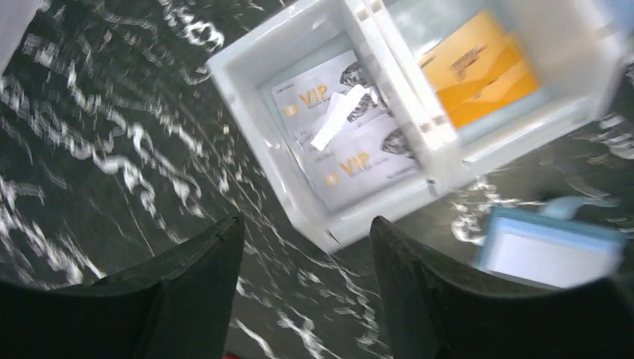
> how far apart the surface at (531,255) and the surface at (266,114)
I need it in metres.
~0.268 metres
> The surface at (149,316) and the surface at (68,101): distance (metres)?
Roughly 0.401 metres.
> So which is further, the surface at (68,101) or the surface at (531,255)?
the surface at (68,101)
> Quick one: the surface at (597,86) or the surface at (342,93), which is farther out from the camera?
The surface at (342,93) is farther.
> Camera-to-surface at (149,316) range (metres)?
Approximately 0.061 metres.
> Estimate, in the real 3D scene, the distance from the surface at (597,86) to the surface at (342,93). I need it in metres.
The distance is about 0.189 metres.
